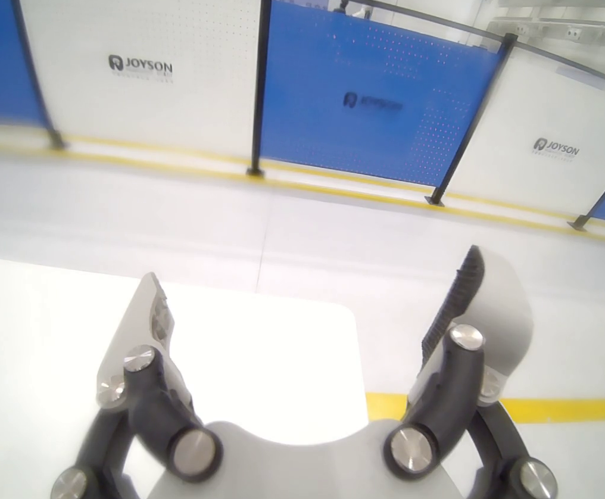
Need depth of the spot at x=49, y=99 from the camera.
1.87 metres
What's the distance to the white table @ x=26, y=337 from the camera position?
0.37 metres
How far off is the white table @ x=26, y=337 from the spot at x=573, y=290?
2.37 metres
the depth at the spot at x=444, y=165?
2.08 metres
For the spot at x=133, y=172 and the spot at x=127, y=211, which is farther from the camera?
the spot at x=133, y=172
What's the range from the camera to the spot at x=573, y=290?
1.60 metres
